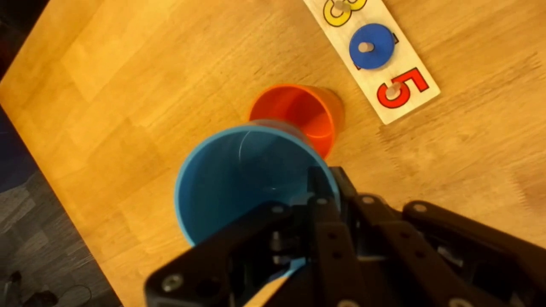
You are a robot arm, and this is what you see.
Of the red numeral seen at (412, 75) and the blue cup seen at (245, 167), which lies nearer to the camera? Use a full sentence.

Between the blue cup seen at (245, 167) and the red numeral seen at (412, 75), the nearer to the camera turns out to be the blue cup.

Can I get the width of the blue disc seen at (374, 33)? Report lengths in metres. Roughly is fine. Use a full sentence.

The span of the blue disc seen at (374, 33) from edge to edge is 0.04 m.

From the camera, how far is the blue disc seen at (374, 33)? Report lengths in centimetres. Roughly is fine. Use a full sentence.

From the viewpoint of this photo, the blue disc seen at (374, 33) is 27 cm away.

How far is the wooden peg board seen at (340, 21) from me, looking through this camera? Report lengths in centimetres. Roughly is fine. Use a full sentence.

Along the camera's viewing axis, the wooden peg board seen at (340, 21) is 28 cm out.

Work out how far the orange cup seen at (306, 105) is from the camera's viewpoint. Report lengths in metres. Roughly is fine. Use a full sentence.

The orange cup seen at (306, 105) lies at roughly 0.32 m from the camera.

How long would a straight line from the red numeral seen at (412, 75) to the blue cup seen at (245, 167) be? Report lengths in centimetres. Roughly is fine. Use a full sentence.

distance from the red numeral seen at (412, 75) to the blue cup seen at (245, 167) is roughly 17 cm

